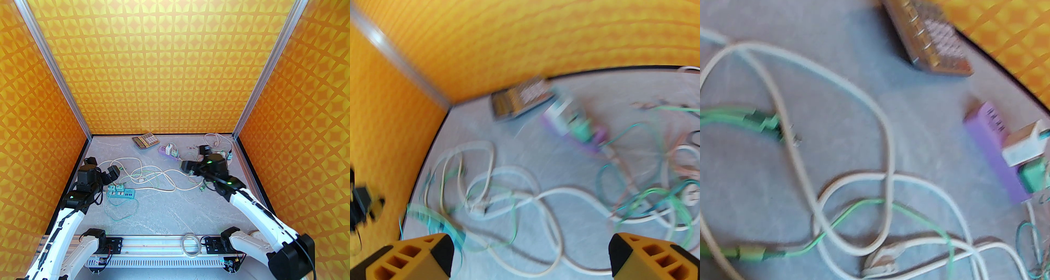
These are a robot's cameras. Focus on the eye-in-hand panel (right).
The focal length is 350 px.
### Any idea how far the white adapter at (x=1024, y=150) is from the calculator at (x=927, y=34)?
They're about 21.3 cm apart.

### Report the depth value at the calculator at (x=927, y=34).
Its depth is about 48.7 cm.

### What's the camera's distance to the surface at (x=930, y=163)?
Depth: 43.1 cm.

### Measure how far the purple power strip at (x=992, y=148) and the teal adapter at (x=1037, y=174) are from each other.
Close to 8.0 cm.

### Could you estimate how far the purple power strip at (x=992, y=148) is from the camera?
Approximately 48.7 cm.

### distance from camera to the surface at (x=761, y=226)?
Roughly 28.9 cm from the viewpoint.

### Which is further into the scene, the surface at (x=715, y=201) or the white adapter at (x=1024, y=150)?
The white adapter at (x=1024, y=150) is farther.

